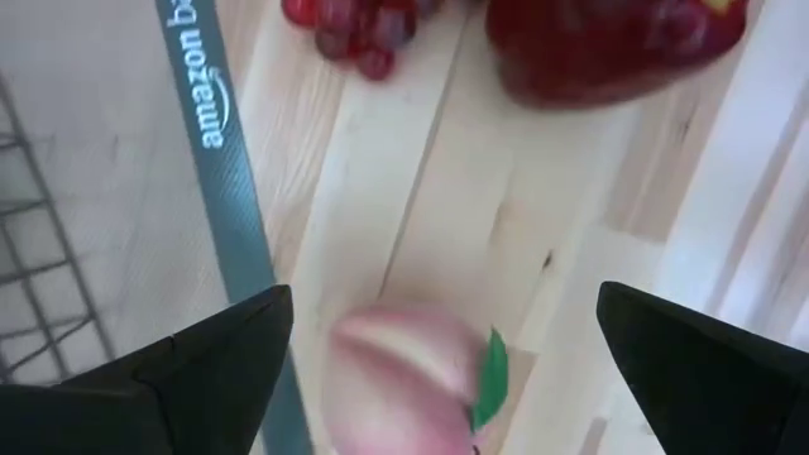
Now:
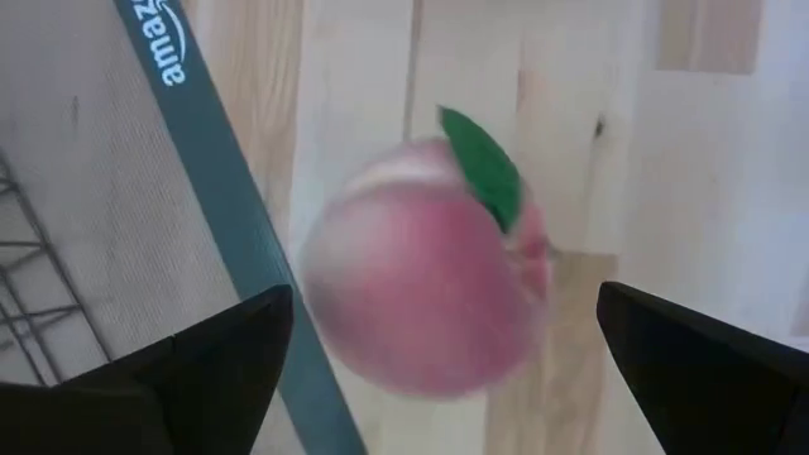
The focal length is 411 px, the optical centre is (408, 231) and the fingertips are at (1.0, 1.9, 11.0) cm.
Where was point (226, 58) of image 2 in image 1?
[263, 134]
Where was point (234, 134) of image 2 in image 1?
[257, 200]
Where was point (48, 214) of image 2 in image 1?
[76, 233]
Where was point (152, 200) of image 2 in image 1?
[174, 241]
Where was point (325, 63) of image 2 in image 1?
[348, 158]
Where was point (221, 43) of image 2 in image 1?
[260, 121]
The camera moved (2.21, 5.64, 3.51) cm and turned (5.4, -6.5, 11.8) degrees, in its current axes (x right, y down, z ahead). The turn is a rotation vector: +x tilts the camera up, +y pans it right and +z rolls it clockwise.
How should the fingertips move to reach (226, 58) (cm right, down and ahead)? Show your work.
In image 1: (263, 134)
Lens distortion: small
Corrected for the turn = (263, 134) rotated by (-5.4, 6.5, -11.8) degrees = (303, 202)
Disparity in y = 202 − 58 = 144 px
Pixels from centre = 202 − 231 = -29 px
Depth = (focal length × move down − pixels from centre × move ahead) / disparity = (411 × 5.64 − (-29) × 3.51) / 144 = (2318.04 − (-101.79)) / 144 = 2419.83 / 144 = 16.8 cm
Right of the camera = (x − centre x) × depth / focal length = (226 − 408) × 16.8 / 411 = -7.4 cm
Down from the camera = (y − centre y) × depth / focal length = (58 − 231) × 16.8 / 411 = -7.1 cm
From the fingertips = (right, down, depth) − fingertips = (-7.4, -7.1, 16.8) − (1.0, 1.9, 11.0) = (-8.4, -9.0, 5.8) cm
Would closing now pinch that exact spot? no
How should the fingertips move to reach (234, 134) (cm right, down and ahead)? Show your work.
In image 1: (257, 200)
Lens distortion: small
Corrected for the turn = (257, 200) rotated by (-5.4, 6.5, -11.8) degrees = (309, 265)
Disparity in y = 265 − 134 = 131 px
Pixels from centre = 265 − 231 = 34 px
Depth = (focal length × move down − pixels from centre × move ahead) / disparity = (411 × 5.64 − 34 × 3.51) / 131 = (2318.04 − 119.34) / 131 = 2198.7 / 131 = 16.8 cm
Right of the camera = (x − centre x) × depth / focal length = (234 − 408) × 16.8 / 411 = -7.1 cm
Down from the camera = (y − centre y) × depth / focal length = (134 − 231) × 16.8 / 411 = -4.0 cm
From the fingertips = (right, down, depth) − fingertips = (-7.1, -4.0, 16.8) − (1.0, 1.9, 11.0) = (-8.1, -5.9, 5.8) cm
Would closing now pinch that exact spot? no
